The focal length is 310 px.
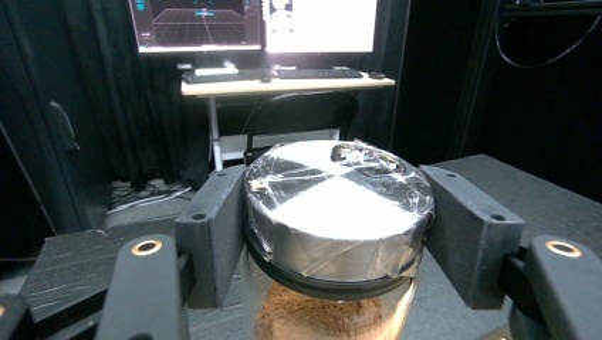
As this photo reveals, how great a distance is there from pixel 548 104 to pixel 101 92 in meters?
2.21

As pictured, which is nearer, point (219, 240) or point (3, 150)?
point (219, 240)

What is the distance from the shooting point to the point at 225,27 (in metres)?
1.76

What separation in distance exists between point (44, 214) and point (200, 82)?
0.89 metres

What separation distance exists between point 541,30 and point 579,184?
0.58 meters

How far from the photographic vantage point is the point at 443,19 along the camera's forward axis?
1.07 m

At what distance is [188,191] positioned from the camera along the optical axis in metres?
1.94

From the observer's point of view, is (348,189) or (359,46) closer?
(348,189)

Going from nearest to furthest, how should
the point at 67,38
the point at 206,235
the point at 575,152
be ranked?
the point at 206,235 < the point at 575,152 < the point at 67,38

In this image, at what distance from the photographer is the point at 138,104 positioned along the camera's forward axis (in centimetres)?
191.5

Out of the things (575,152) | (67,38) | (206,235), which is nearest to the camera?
(206,235)

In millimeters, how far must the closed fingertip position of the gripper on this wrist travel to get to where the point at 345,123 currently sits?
1457

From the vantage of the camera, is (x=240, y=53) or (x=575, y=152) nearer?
(x=575, y=152)

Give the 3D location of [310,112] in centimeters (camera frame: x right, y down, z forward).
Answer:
(4.1, -25.3, 134.8)

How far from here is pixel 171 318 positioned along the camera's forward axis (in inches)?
1.93

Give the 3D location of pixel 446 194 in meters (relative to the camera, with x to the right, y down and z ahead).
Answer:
(0.039, 0.007, 0.083)

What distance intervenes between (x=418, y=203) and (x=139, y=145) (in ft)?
7.22

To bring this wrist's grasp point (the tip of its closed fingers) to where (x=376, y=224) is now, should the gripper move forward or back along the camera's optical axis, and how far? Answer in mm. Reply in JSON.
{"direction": "back", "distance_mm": 39}

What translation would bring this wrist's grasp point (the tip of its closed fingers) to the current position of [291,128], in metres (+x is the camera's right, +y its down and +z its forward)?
(-0.051, -0.200, 1.293)

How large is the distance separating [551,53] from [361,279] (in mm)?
1437

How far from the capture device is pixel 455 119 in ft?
4.46

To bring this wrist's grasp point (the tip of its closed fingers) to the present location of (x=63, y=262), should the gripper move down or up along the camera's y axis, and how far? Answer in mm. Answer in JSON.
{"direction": "down", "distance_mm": 72}

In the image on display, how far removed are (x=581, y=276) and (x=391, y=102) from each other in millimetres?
2297

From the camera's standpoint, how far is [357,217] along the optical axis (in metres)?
0.08

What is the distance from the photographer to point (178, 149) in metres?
2.04

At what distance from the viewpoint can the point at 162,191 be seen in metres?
1.94

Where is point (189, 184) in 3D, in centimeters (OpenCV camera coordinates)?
(-71.6, 9.3, 198.1)
